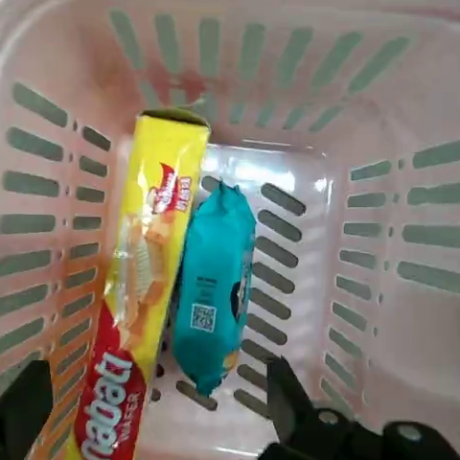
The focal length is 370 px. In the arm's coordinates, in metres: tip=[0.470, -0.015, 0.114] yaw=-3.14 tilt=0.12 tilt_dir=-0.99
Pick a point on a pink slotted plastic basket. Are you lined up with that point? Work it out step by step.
Pink slotted plastic basket: at (344, 107)
Spot straight below the gripper: (175, 323)
Error right in the image ≈ 0.089 m
Error up in the image ≈ 0.116 m
Image right, in the arm's axes = (cos(yaw), sin(yaw)) = (cos(-3.14), sin(-3.14)) = (-1.000, -0.002)
Image up, in the arm's axes = (-sin(yaw), cos(yaw)) = (0.002, -1.000)
Move = error right · image right + error up · image up = 0.089 · (-1.000, -0.002) + 0.116 · (0.002, -1.000) = (-0.089, -0.116) m
Target = tip + move = (0.470, -0.015) + (-0.089, -0.116) = (0.381, -0.131) m
Distance to move = √((-0.089)² + (-0.116)²) = 0.146 m
Lined up (within 0.02 m)? 0.146 ≥ 0.02, so no
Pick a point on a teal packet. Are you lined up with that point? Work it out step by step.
Teal packet: at (220, 240)
Spot straight below the gripper: (175, 323)
Error right in the image ≈ 0.027 m
Error up in the image ≈ 0.049 m
Image right, in the arm's axes = (cos(yaw), sin(yaw)) = (cos(-3.14), sin(-3.14)) = (-1.000, -0.002)
Image up, in the arm's axes = (-sin(yaw), cos(yaw)) = (0.002, -1.000)
Move = error right · image right + error up · image up = 0.027 · (-1.000, -0.002) + 0.049 · (0.002, -1.000) = (-0.027, -0.049) m
Target = tip + move = (0.470, -0.015) + (-0.027, -0.049) = (0.443, -0.064) m
Distance to move = √((-0.027)² + (-0.049)²) = 0.056 m
Lined up (within 0.02 m)? 0.056 ≥ 0.02, so no
